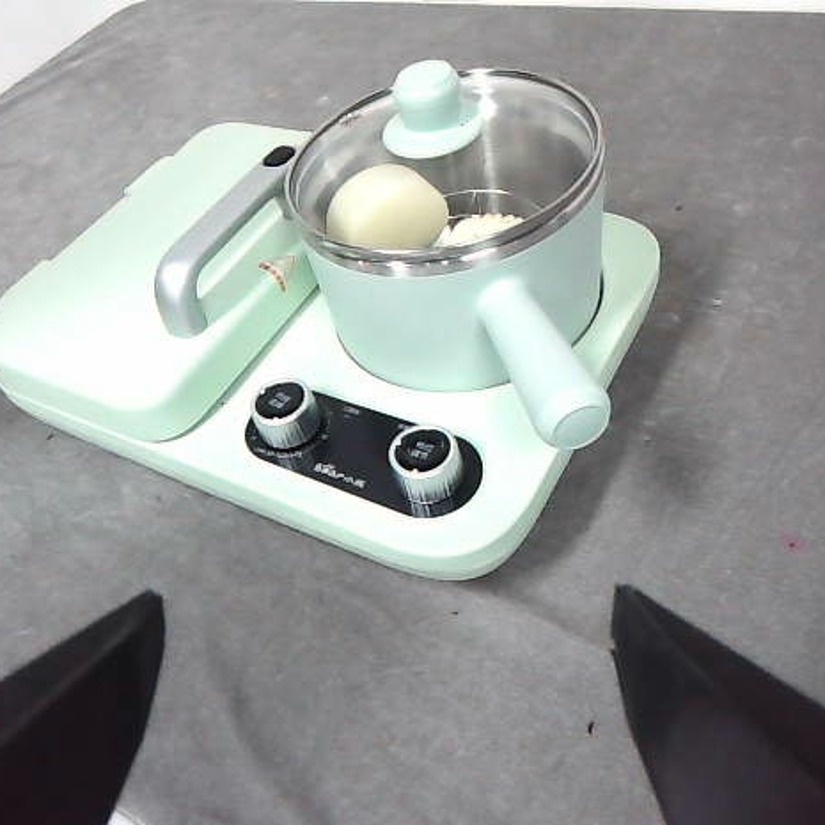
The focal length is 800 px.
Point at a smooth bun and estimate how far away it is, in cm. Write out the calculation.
Location: (385, 208)
Edges: (329, 206), (447, 206)
Size in pixels = 447 - 329 = 118 px
Physical size: about 6.3 cm
Distance = focal length * physical size / size in pixels = 800 * 6.3 / 118 = 42.7 cm
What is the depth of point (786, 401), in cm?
43.7
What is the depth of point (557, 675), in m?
0.365
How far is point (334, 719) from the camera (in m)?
0.373
